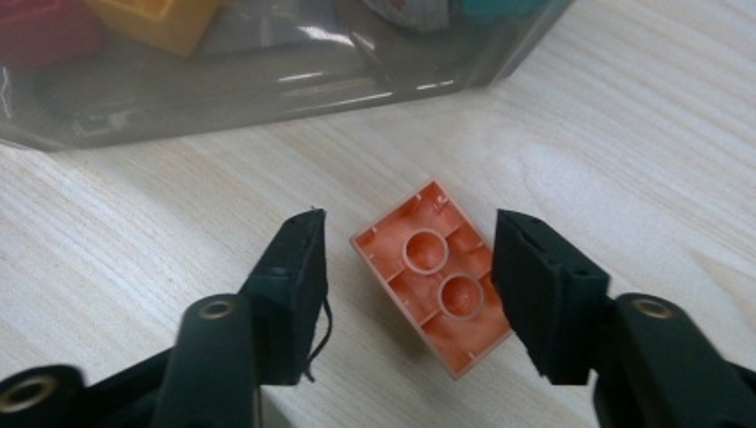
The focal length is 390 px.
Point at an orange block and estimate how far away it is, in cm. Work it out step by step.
Position in the image: (423, 250)
Edge pixels: (393, 209), (495, 347)
Apparent span = sqrt((495 - 393)^2 + (347 - 209)^2) = 172 px
Real span ≈ 4.7 cm
Depth = focal length * real span / apparent span = 390 * 4.7 / 172 = 10.7 cm
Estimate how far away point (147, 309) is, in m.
0.129
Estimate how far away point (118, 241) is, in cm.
13.4
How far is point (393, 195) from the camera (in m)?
0.138
